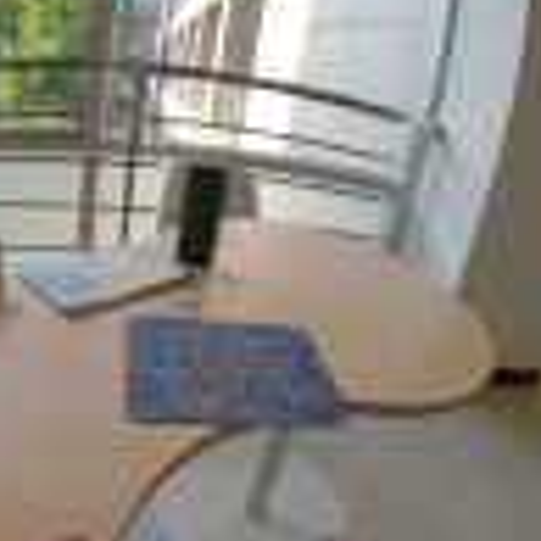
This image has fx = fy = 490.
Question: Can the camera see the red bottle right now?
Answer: No

